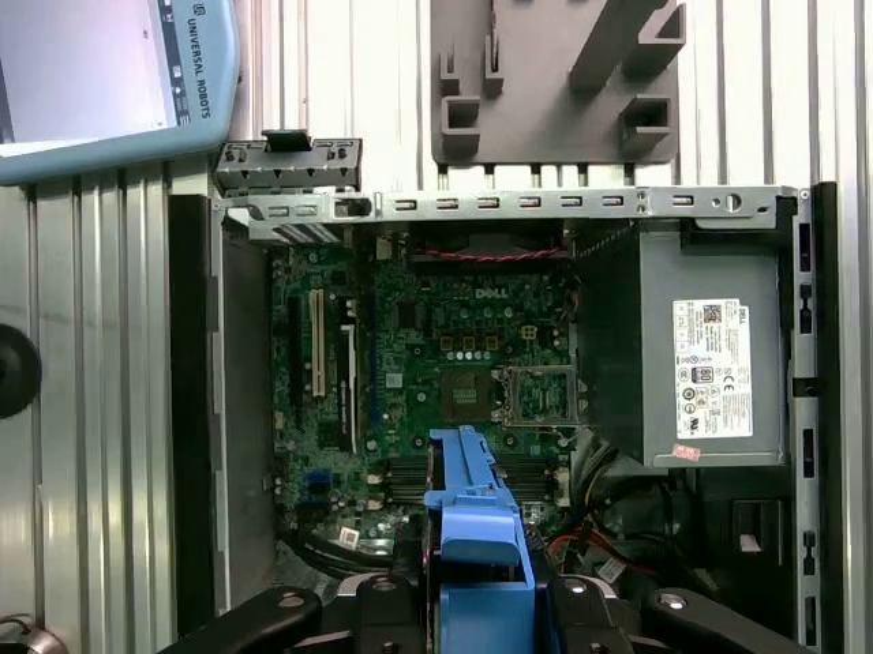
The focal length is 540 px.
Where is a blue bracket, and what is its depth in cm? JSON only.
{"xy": [471, 511], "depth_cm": 13.1}
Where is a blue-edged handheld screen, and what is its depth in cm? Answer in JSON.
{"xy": [124, 82], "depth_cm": 43.4}
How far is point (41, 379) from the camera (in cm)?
46.5
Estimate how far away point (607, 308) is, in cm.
36.3
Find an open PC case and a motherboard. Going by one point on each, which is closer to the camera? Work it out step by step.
Open PC case: at (193, 410), depth ≈ 28.8 cm
Motherboard: at (411, 354), depth ≈ 44.3 cm
Depths: 28.8 < 44.3
Closer to the camera: open PC case
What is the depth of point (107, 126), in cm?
43.5
